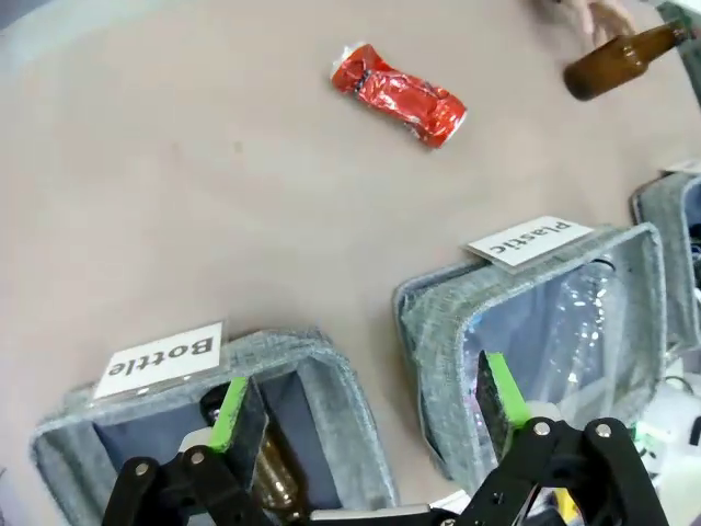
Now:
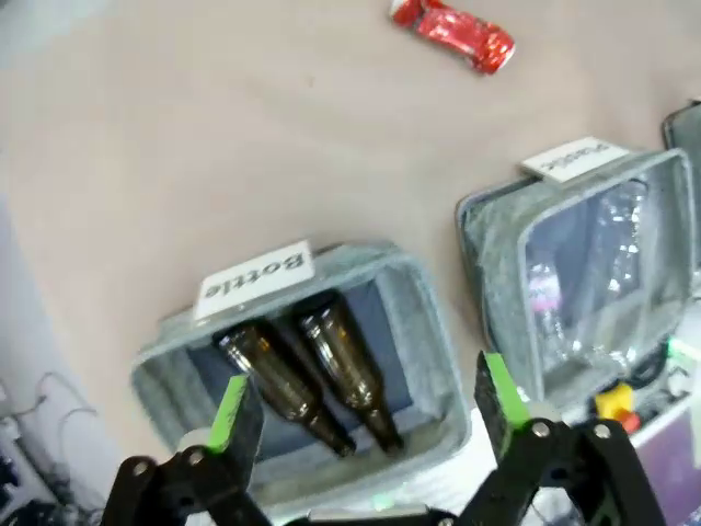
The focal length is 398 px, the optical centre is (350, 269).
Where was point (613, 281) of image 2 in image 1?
[573, 371]
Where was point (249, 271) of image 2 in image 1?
[155, 352]
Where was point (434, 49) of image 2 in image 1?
[377, 118]
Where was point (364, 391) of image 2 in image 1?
[282, 492]
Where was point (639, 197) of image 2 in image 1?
[604, 279]
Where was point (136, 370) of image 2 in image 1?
[36, 441]
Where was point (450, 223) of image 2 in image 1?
[387, 311]
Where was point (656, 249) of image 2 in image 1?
[623, 333]
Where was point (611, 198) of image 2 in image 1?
[572, 282]
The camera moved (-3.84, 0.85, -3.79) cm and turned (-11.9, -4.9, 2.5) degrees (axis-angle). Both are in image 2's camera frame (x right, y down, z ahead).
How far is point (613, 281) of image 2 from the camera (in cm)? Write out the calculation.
Match in image 1: (573, 371)
Lens distortion: too large to triangulate
Estimated depth ~ 43.7 cm
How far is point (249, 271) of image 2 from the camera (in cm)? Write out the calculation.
Match in image 1: (155, 352)
Lens distortion: too large to triangulate
Estimated depth ~ 36.2 cm
